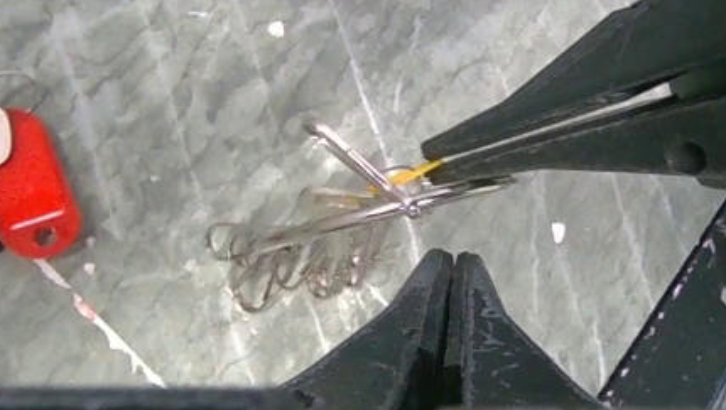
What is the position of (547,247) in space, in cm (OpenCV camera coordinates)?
(8.8, 2.0, 33.9)

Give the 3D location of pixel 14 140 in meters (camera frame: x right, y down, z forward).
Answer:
(-0.105, -0.020, 0.243)

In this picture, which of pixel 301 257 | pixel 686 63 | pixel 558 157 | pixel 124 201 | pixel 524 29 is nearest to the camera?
pixel 686 63

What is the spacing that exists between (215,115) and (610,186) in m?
0.201

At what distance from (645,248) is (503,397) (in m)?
0.323

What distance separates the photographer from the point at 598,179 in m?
0.361

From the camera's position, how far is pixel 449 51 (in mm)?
329

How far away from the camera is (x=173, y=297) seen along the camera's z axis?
0.861 feet

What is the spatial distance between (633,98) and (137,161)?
0.561 feet

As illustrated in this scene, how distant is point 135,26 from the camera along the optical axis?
10.59 inches

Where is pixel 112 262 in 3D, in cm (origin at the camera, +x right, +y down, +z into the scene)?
(-8.0, 1.8, 25.5)

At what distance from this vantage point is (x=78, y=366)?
0.247m

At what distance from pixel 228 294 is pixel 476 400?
204mm

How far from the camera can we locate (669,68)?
149 mm

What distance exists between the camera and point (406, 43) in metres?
0.319

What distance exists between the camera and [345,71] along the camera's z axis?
30.3 cm

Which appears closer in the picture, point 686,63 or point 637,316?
point 686,63

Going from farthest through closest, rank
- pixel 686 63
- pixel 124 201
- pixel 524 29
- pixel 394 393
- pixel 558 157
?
pixel 524 29, pixel 124 201, pixel 558 157, pixel 686 63, pixel 394 393

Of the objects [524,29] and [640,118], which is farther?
[524,29]

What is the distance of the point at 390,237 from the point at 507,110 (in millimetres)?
125

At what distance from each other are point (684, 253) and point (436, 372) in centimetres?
34.1

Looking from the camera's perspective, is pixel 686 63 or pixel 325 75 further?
pixel 325 75

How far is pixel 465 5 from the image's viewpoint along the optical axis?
0.336m
